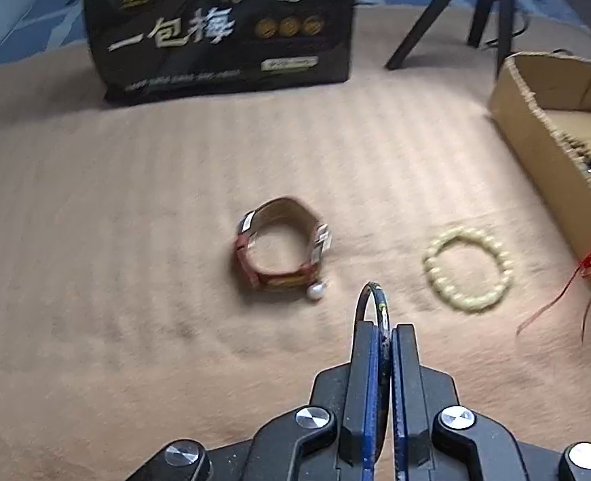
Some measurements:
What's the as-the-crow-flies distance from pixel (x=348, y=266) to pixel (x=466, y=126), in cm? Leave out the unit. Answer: 18.2
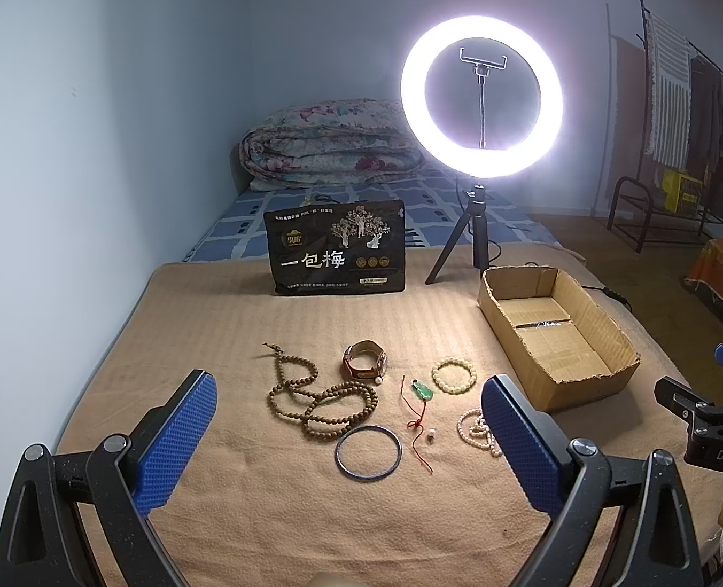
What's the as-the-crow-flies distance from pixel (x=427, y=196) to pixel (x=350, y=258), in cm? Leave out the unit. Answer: 64.2
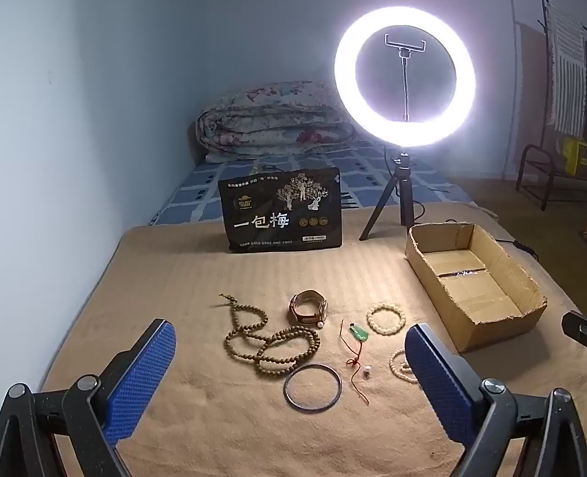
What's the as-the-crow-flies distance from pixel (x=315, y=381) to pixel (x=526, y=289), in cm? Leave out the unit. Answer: 37.8
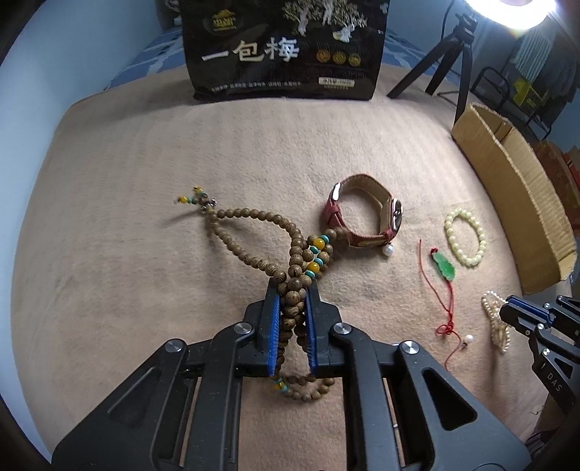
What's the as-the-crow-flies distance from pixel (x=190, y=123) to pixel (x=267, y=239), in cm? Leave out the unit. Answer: 16.4
